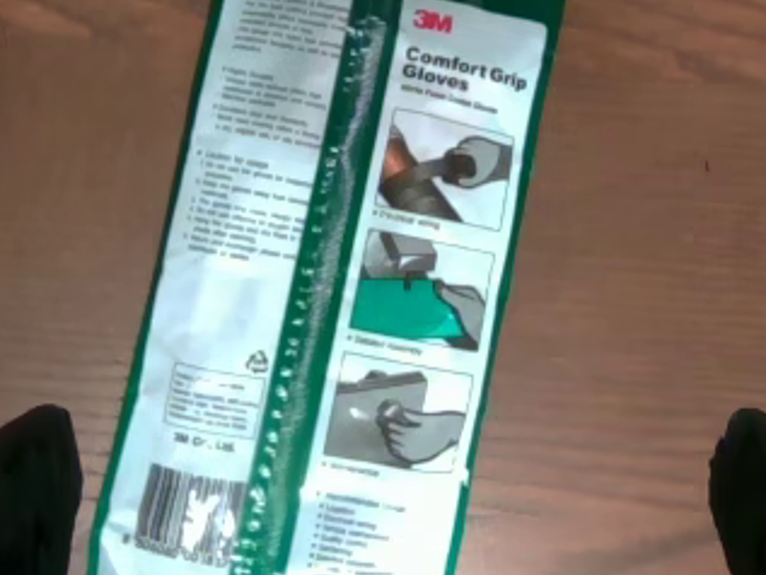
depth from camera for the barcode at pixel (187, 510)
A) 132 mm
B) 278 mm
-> B
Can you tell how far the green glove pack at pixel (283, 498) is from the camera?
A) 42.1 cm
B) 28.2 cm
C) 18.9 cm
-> B
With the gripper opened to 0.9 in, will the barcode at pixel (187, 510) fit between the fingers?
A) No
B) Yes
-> A
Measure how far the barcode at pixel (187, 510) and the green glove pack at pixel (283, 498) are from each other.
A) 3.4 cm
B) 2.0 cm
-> A
